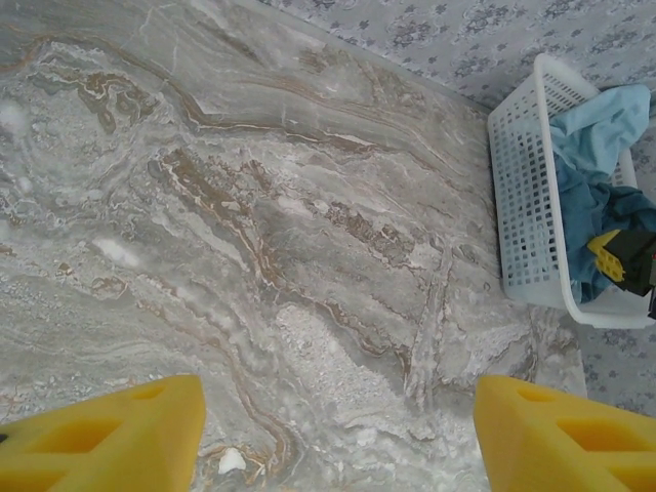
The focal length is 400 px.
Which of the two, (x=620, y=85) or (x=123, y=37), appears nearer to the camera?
(x=123, y=37)

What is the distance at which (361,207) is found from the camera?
42.9cm

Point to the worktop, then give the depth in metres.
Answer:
[309, 206], 0.391 metres

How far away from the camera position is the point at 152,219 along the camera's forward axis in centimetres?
30.5

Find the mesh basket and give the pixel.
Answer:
[529, 194]

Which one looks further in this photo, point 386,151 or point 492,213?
point 492,213

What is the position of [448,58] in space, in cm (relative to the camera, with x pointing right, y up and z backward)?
(15.1, 24.6, -52.4)

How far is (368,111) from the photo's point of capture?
0.46m

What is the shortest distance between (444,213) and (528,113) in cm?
17.2

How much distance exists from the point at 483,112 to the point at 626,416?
0.61m

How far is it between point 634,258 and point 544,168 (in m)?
0.14

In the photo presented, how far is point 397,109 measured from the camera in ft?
1.61

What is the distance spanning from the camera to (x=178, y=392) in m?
0.08

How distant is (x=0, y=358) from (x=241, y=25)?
33.5 centimetres

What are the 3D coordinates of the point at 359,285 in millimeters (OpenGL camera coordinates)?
(26, -39, -407)

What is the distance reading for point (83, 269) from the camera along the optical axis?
0.896ft

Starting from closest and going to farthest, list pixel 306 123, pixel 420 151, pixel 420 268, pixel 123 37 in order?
pixel 123 37, pixel 306 123, pixel 420 268, pixel 420 151

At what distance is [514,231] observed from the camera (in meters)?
0.53

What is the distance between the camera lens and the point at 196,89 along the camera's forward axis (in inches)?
13.59
